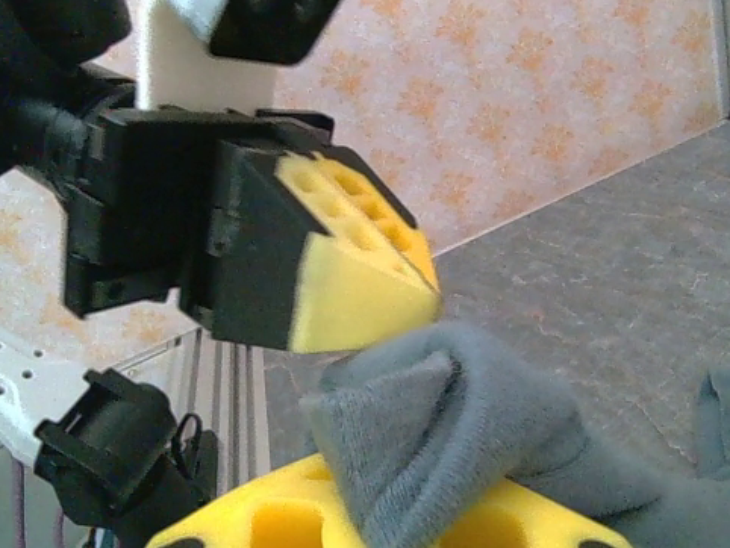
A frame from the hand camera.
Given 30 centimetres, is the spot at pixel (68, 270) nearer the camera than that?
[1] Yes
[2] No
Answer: [1] Yes
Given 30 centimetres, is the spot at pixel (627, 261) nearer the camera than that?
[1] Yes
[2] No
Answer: [2] No
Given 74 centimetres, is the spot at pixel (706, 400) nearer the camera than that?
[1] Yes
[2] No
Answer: [1] Yes
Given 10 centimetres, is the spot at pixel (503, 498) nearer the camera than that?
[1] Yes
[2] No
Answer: [1] Yes
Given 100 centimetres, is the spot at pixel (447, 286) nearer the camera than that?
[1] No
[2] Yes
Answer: [2] Yes
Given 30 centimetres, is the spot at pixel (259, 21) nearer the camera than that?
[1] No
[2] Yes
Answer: [2] Yes
